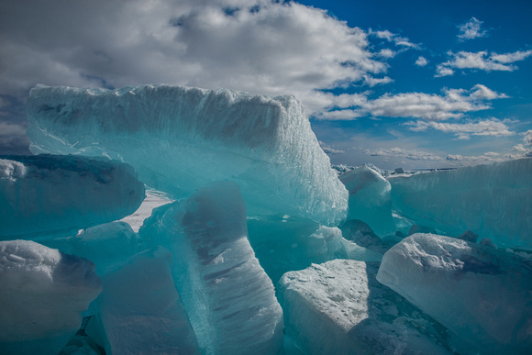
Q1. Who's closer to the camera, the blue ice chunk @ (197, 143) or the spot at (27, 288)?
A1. The spot at (27, 288).

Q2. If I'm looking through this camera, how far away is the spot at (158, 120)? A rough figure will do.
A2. Around 144 cm.

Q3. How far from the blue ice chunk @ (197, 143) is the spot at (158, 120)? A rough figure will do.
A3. It's about 22 cm.

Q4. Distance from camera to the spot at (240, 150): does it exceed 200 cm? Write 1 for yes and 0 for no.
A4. 0

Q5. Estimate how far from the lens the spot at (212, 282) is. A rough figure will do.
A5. About 113 cm.

